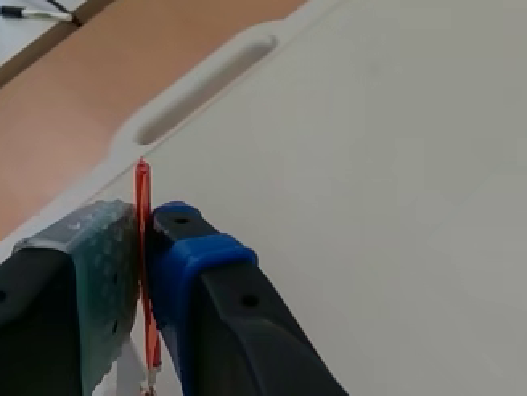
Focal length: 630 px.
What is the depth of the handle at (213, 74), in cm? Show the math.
True size: about 12.8 cm
Endpoints: (111, 154), (276, 26)
Size in the image = sqrt((276 - 111)^2 + (154 - 26)^2) = 209 px
Depth = focal length * true size / size in the image = 630 * 12.8 / 209 = 38.6 cm
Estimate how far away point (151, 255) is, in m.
0.12
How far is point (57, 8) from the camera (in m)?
0.86
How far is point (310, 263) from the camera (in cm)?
29.1
